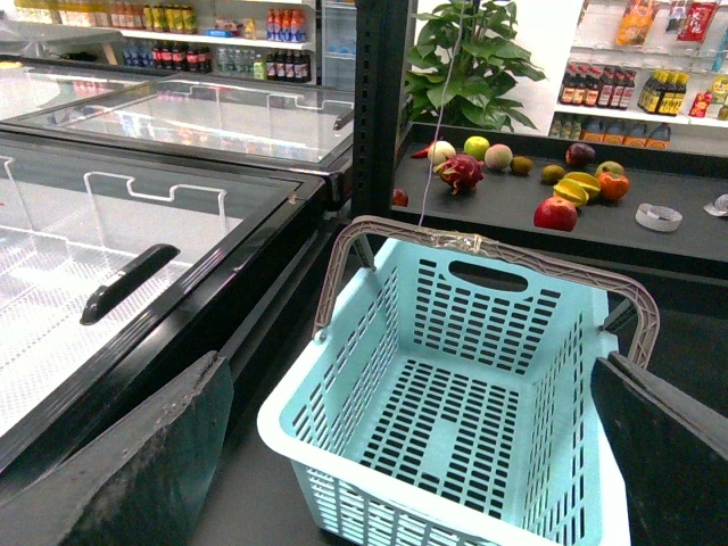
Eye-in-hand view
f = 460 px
- How far into the scene is the spot at (x=568, y=473), counting from the camera (mm)? No need to be exact.
- About 423 millimeters from the camera.
- How far into the scene is the spot at (x=612, y=411), counting from the camera (mm)? No need to be exact.
- About 93 millimeters from the camera.
- How far into the scene is the spot at (x=347, y=314), counting from the camera (mm)? No need to be exact.
- About 497 millimeters from the camera.
